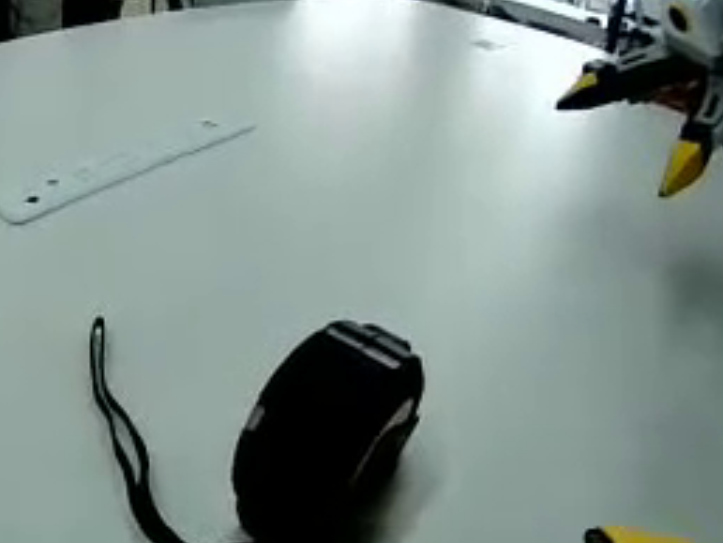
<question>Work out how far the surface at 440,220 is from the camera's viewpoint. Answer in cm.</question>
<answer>About 49.4 cm</answer>
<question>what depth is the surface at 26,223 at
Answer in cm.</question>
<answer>About 38.8 cm</answer>
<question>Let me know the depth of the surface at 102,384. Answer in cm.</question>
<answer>About 26.9 cm</answer>
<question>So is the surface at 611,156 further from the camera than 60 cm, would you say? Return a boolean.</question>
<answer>True</answer>
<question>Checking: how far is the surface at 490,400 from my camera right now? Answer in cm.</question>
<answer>About 32.3 cm</answer>
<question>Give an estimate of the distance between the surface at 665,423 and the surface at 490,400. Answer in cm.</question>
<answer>About 12.0 cm</answer>
